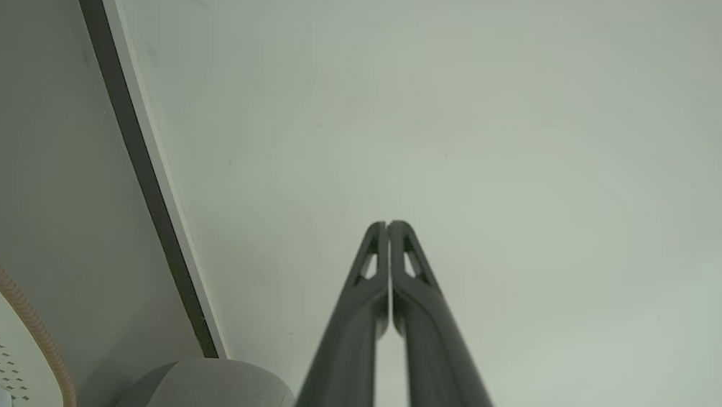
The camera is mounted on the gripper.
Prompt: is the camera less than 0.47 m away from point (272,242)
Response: No

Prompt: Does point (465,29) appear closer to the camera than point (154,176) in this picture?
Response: Yes

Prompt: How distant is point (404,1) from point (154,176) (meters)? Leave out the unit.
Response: 0.576

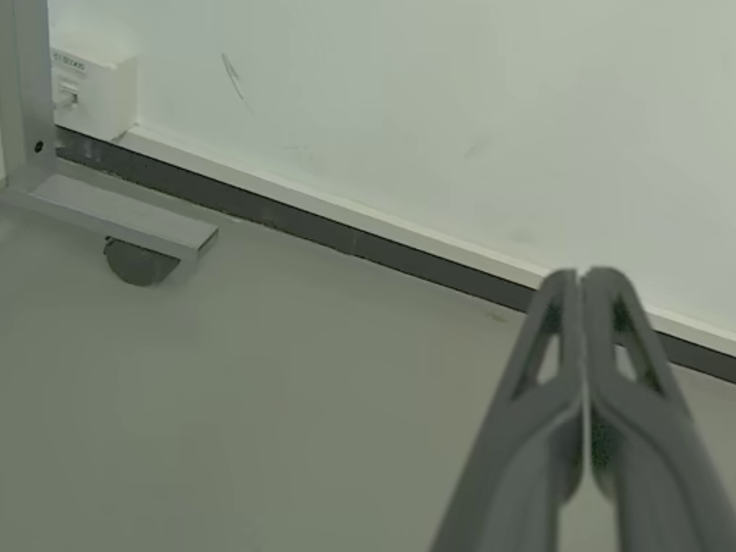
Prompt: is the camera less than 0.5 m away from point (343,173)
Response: No

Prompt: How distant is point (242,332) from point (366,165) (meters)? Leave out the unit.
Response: 0.218

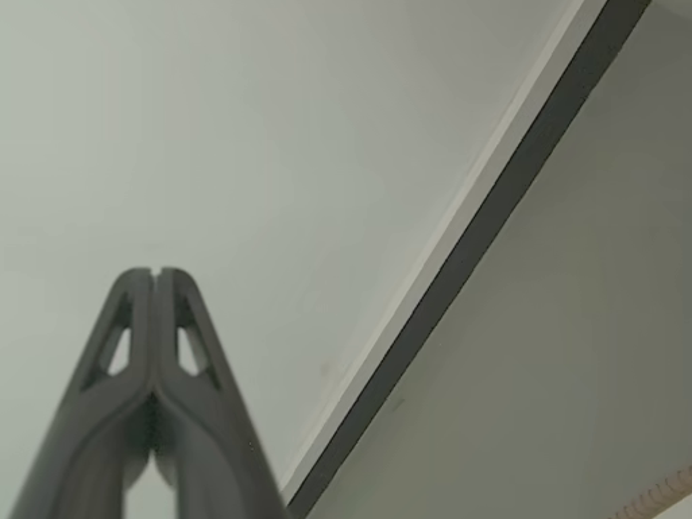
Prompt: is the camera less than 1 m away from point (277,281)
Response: Yes

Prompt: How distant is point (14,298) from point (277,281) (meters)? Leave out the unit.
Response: 0.303

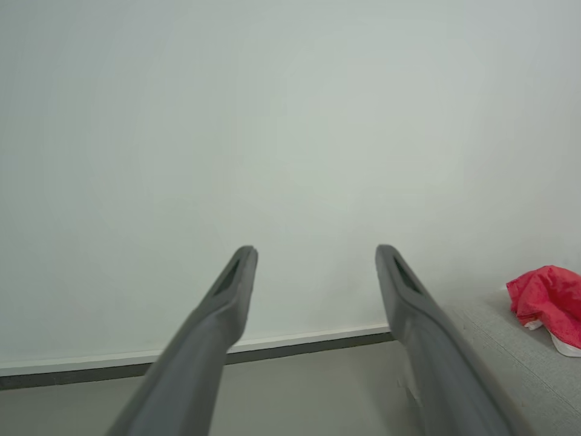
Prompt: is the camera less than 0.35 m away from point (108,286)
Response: No

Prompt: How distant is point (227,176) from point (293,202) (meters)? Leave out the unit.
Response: 0.145

